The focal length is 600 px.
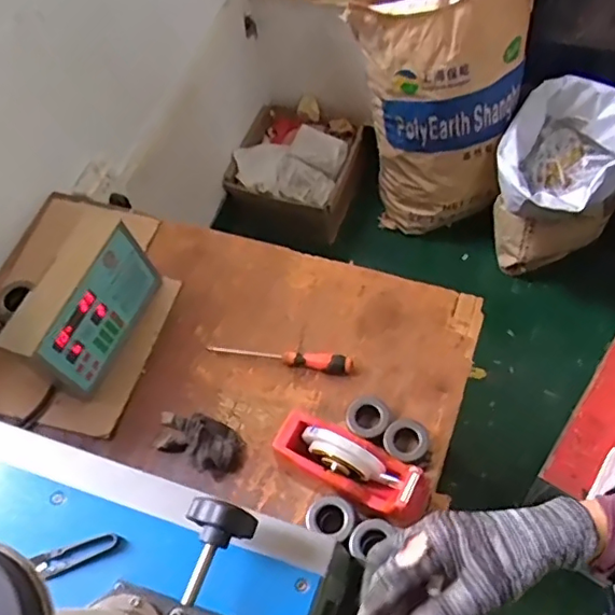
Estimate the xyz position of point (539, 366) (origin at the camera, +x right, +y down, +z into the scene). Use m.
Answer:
(0.615, 0.157, 1.523)

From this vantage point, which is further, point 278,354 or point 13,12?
point 13,12

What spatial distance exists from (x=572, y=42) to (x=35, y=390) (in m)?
1.67

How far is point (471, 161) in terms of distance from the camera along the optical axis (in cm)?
149.3

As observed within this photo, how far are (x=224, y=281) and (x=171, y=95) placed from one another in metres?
0.68

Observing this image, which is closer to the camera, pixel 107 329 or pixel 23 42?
pixel 107 329

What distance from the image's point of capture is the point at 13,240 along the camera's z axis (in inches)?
41.29

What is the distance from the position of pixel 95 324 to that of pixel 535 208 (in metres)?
1.01

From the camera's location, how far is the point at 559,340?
157.3 cm

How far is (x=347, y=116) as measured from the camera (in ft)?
5.80

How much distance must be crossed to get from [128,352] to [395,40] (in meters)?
0.86

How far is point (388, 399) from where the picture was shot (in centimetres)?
87.3

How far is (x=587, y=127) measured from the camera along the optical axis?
4.846ft

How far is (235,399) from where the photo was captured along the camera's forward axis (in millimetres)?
886

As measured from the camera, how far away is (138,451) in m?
0.86

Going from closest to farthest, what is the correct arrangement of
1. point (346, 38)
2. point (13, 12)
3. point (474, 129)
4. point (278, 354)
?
1. point (278, 354)
2. point (13, 12)
3. point (474, 129)
4. point (346, 38)

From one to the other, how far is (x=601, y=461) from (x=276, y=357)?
0.48 meters

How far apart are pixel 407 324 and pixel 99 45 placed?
2.706 feet

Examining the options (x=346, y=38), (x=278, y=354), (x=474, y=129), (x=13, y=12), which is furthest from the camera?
(x=346, y=38)

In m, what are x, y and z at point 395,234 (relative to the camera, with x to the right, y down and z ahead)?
(0.258, -0.206, 1.742)

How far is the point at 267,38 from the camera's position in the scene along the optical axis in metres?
1.64

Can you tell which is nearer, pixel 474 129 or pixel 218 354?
pixel 218 354

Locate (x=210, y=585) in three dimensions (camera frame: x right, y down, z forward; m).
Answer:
(-0.094, 0.269, 0.561)
